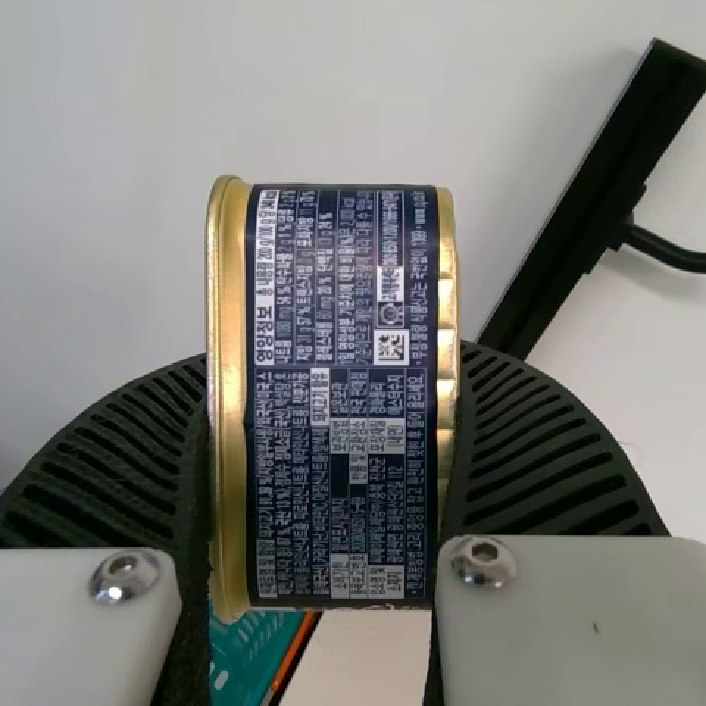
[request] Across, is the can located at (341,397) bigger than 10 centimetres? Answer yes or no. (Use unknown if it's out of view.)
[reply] no
